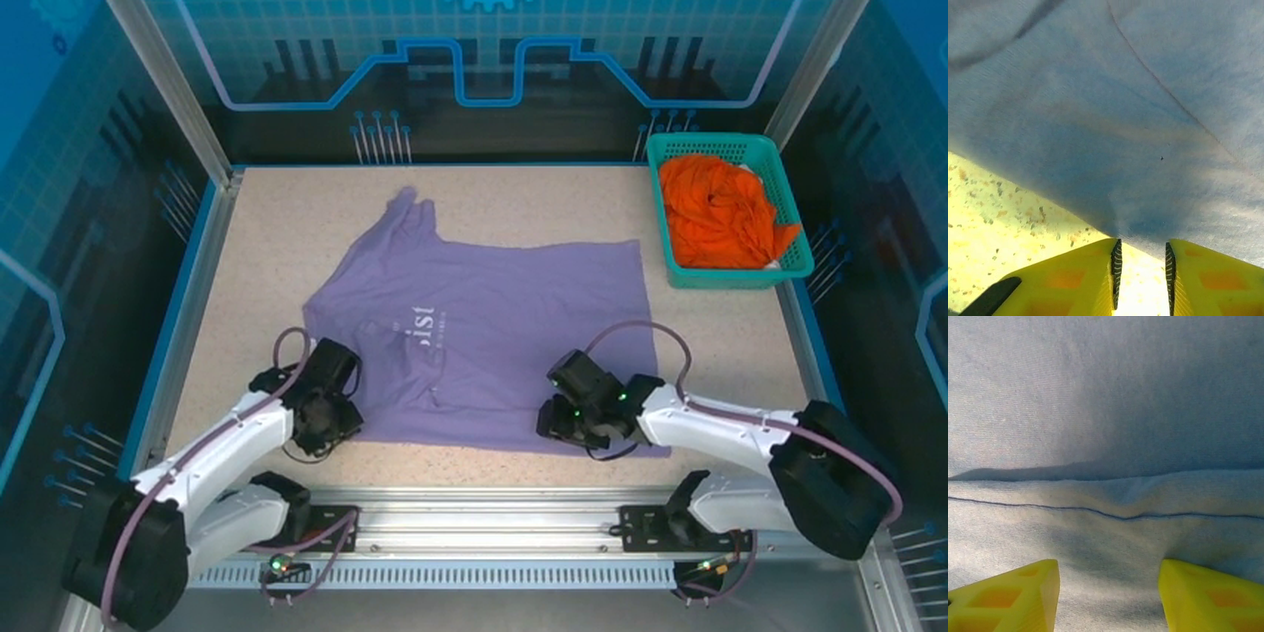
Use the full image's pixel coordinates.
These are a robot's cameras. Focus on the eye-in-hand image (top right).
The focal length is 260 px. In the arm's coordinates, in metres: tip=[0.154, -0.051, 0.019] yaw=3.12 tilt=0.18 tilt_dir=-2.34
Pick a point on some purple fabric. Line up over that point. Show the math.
Purple fabric: pixel (1192, 99)
Going straight down, the gripper lands at: (1139, 231)
Gap right in the image ≈ 0.018 m
Gap up in the image ≈ 0.053 m
Image right, in the arm's axes = (cos(yaw), sin(yaw)) = (cos(3.12), sin(3.12)) = (-1.000, 0.022)
Image up, in the arm's axes = (-sin(yaw), cos(yaw)) = (-0.022, -1.000)
Move = gap right × image right + gap up × image up = 0.018 × (-1.000, 0.022) + 0.053 × (-0.022, -1.000) = (-0.019, -0.053) m
New position = tip + move = (0.154, -0.051) + (-0.019, -0.053) = (0.135, -0.104) m
Length of the move = √((-0.019)² + (-0.053)²) = 0.056 m
Lined up before moving (within 0.02 m)? 0.056 ≥ 0.02, so no
